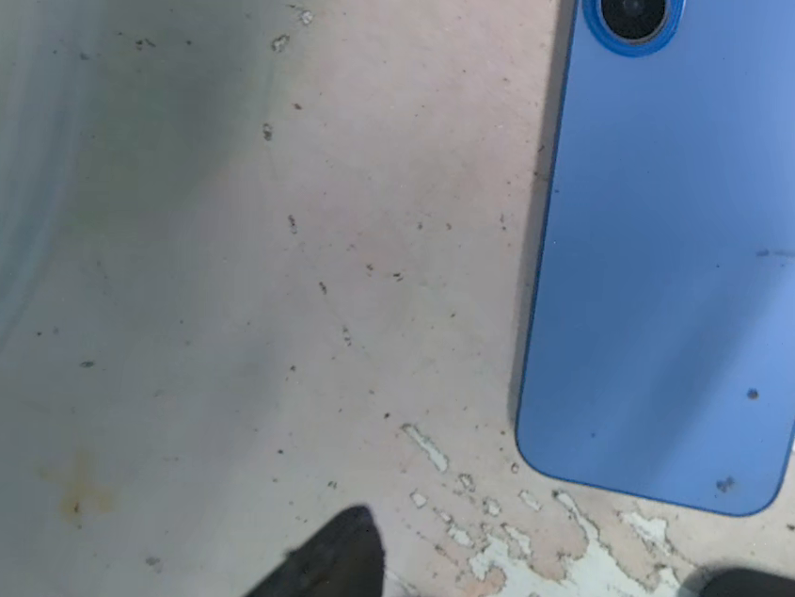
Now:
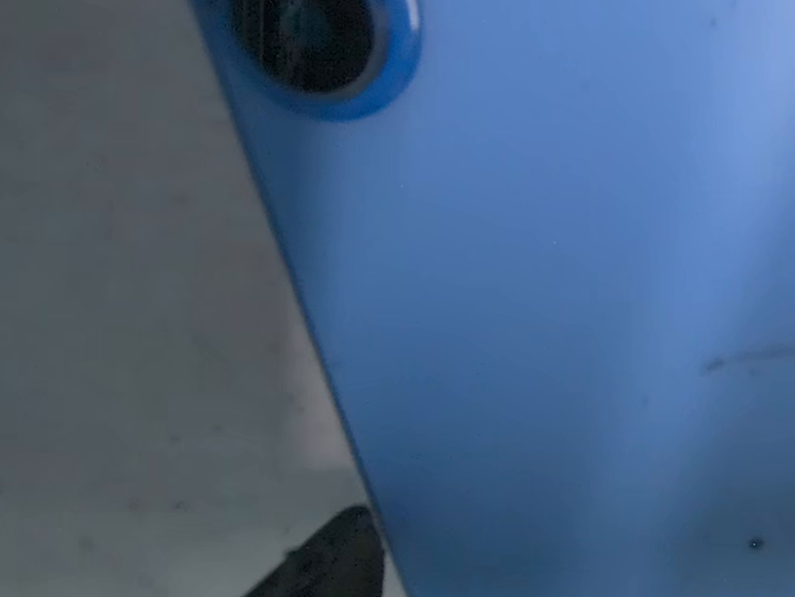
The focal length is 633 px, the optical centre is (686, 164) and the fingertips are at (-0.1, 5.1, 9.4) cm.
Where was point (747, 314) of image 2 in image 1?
[789, 225]
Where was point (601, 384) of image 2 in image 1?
[693, 254]
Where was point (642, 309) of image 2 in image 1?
[730, 212]
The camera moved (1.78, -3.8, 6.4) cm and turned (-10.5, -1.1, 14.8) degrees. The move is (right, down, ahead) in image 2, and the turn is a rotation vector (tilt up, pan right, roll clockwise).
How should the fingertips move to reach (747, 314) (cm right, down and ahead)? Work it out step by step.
Match in image 1: (789, 225)
Lens distortion: small
With the camera's turn undone = (789, 225) rotated by (10.5, 1.1, -14.8) degrees = (799, 80)
Disparity in y = 80 - 314 = -234 px
Pixels from centre = 80 - 164 = -84 px
Depth = (focal length · move down - pixels from centre · move ahead) / disparity = (633 · (-3.8) - (-84) · 6.4) / (-234) = (-2405.4 - (-537.6)) / (-234) = -1867.8 / (-234) = 8.0 cm
Right of the camera = (x - centre x) · depth / focal length = (747 - 686) · 8.0 / 633 = 0.8 cm
Down from the camera = (y - centre y) · depth / focal length = (314 - 164) · 8.0 / 633 = 1.9 cm
From the fingertips = (right, down, depth) - fingertips = (0.8, 1.9, 8.0) - (-0.1, 5.1, 9.4) = (0.9, -3.2, -1.4) cm
Between the fingers? no
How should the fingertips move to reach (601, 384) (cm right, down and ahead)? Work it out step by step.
Match in image 1: (693, 254)
Lens distortion: small
With the camera's turn undone = (693, 254) rotated by (10.5, 1.1, -14.8) degrees = (713, 132)
Disparity in y = 132 - 384 = -252 px
Pixels from centre = 132 - 164 = -32 px
Depth = (focal length · move down - pixels from centre · move ahead) / disparity = (633 · (-3.8) - (-32) · 6.4) / (-252) = (-2405.4 - (-204.8)) / (-252) = -2200.6 / (-252) = 8.7 cm
Right of the camera ≈ -1.2 cm
Down from the camera ≈ 2.8 cm
From the fingertips = (right, down, depth) - fingertips = (-1.2, 2.8, 8.7) - (-0.1, 5.1, 9.4) = (-1.1, -2.3, -0.7) cm
Between the fingers? no
